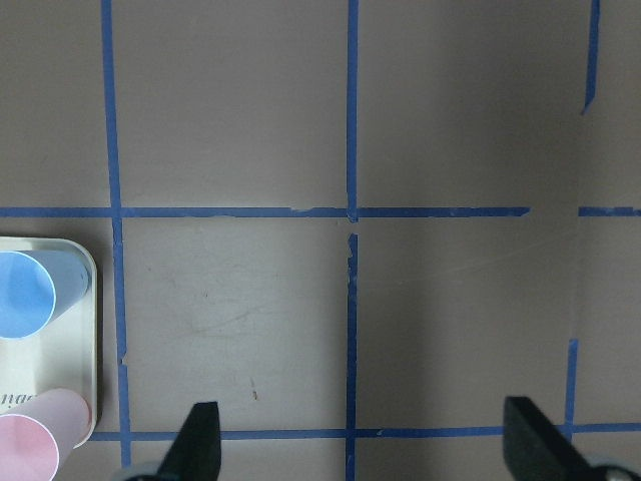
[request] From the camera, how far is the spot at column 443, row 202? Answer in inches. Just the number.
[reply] 18.9
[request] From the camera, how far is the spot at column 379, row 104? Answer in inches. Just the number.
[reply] 18.4
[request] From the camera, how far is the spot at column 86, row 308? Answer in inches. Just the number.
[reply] 18.7
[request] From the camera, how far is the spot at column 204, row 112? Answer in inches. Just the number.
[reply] 18.2
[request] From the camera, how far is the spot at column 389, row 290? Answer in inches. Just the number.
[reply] 19.2
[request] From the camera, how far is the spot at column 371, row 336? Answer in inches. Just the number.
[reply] 19.4
